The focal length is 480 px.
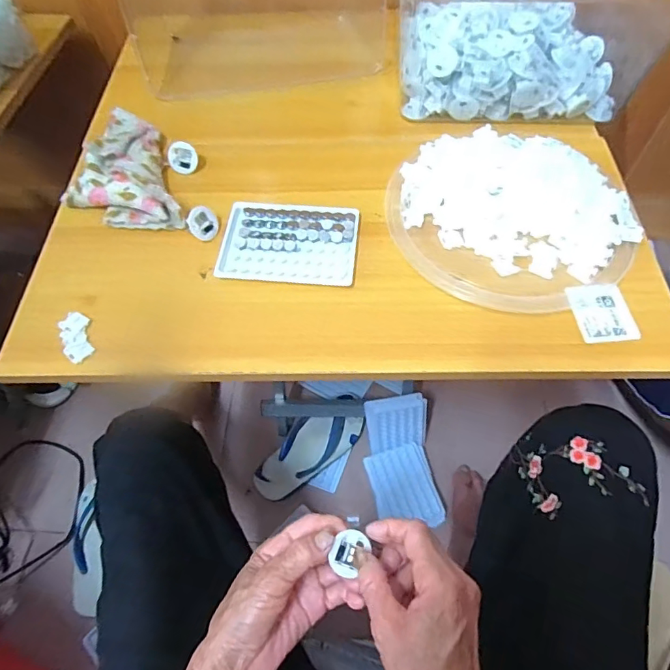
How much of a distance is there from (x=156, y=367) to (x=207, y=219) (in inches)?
6.10

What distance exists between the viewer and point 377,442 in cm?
81.9

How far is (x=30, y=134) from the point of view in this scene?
958 millimetres

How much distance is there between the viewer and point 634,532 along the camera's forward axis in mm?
376

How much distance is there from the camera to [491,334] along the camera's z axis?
420mm

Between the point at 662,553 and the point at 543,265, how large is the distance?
60.5cm

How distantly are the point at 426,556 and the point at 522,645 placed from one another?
0.134m

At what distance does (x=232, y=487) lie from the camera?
841 mm

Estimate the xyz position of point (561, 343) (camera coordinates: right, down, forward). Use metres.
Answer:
(0.195, 0.007, 0.415)

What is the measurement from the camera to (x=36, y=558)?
733mm

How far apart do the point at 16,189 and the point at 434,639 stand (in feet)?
3.565

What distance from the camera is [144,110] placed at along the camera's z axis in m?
0.584

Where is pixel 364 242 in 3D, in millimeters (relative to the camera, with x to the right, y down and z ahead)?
(28, -89, 466)

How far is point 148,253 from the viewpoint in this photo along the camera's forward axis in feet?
1.527

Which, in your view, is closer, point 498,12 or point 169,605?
point 169,605

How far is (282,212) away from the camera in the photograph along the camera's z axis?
483mm

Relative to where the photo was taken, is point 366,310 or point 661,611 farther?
point 661,611

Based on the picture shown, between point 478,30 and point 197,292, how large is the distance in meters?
0.403

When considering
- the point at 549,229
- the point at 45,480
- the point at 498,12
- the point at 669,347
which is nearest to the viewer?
the point at 669,347

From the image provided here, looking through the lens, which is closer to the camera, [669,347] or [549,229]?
[669,347]

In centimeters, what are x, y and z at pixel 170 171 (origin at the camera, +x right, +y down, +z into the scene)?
(-17.7, -17.6, 51.9)

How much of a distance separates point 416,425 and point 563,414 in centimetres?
37.1

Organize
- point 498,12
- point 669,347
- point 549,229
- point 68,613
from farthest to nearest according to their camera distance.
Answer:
point 68,613
point 498,12
point 549,229
point 669,347
